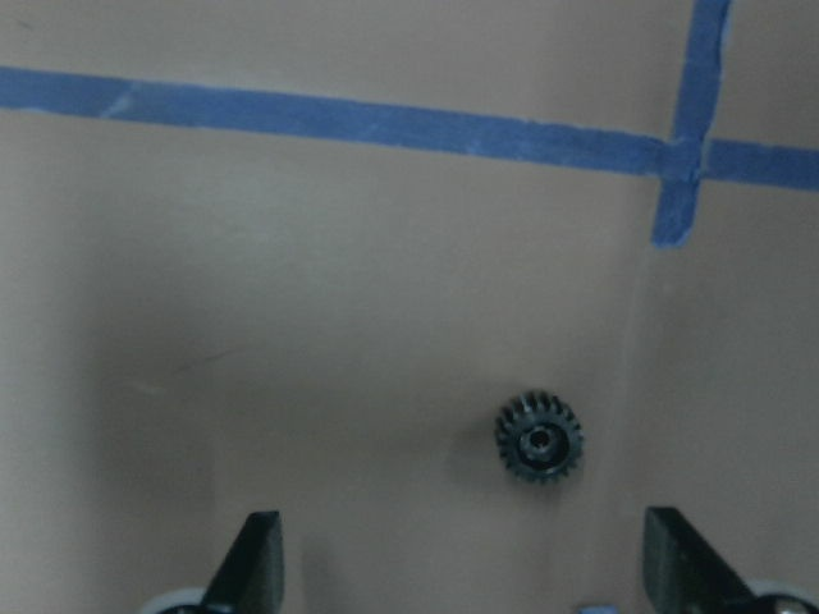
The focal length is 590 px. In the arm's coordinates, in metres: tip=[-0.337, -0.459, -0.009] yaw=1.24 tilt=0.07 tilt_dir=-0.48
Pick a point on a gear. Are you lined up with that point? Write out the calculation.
Gear: at (539, 435)
Where the gripper would land: (458, 521)
Offset right in the image ≈ 0.021 m
Offset up in the image ≈ 0.026 m
Image right, in the arm's axes = (cos(yaw), sin(yaw)) = (cos(1.24), sin(1.24)) = (0.325, 0.946)
Image up, in the arm's axes = (-sin(yaw), cos(yaw)) = (-0.946, 0.325)
Move = offset right × image right + offset up × image up = 0.021 × (0.325, 0.946) + 0.026 × (-0.946, 0.325) = (-0.018, 0.028) m
Goal = tip + move = (-0.337, -0.459) + (-0.018, 0.028) = (-0.355, -0.431) m
Distance to move = √((-0.018)² + 0.028²) = 0.033 m
Lined up (within 0.02 m)? 0.033 ≥ 0.02, so no
